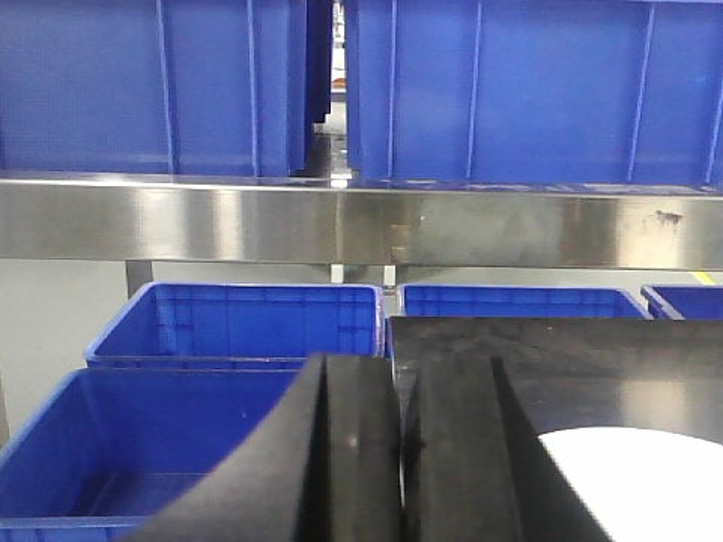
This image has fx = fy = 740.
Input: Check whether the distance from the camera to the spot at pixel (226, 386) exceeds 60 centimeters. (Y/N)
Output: Y
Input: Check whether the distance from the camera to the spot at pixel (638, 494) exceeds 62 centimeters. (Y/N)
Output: N
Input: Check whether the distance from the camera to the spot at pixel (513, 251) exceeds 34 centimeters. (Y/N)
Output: Y
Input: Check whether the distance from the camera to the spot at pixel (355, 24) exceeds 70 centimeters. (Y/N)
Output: N
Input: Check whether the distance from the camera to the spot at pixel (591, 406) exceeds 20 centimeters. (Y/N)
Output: Y
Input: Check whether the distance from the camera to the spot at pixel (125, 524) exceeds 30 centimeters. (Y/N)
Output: Y
